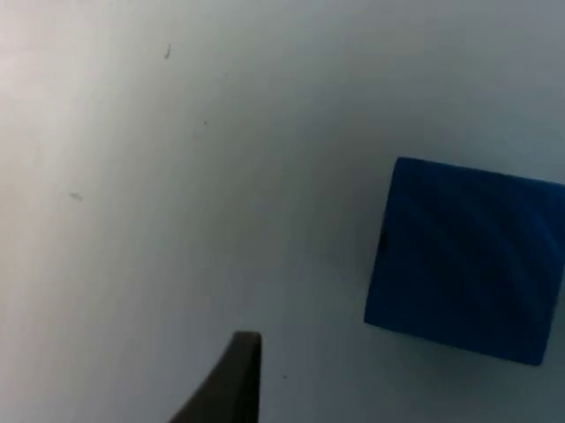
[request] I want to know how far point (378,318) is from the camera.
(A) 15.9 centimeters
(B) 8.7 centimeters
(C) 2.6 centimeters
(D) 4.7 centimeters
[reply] (A) 15.9 centimeters
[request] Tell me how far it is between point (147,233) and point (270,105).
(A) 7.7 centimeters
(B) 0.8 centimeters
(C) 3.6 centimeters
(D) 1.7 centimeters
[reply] (A) 7.7 centimeters
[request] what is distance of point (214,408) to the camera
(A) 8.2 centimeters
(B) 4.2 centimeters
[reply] (A) 8.2 centimeters
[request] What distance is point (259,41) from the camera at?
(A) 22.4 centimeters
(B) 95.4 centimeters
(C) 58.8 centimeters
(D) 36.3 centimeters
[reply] (A) 22.4 centimeters
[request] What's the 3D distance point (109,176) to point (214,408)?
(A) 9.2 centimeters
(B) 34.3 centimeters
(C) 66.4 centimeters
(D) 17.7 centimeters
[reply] (D) 17.7 centimeters
